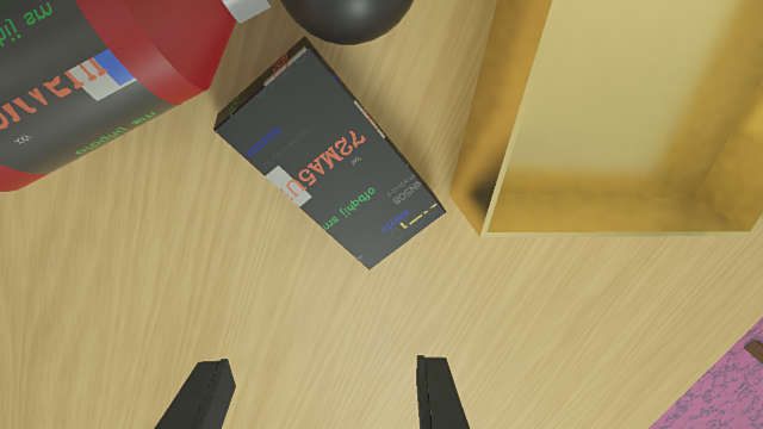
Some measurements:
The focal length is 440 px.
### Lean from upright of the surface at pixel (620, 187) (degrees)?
90°

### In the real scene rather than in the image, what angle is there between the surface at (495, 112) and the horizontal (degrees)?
90°

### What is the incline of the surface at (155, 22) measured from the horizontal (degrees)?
35°

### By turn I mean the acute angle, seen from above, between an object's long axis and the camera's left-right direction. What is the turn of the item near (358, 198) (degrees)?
53°

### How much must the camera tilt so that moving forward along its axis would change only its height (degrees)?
34°

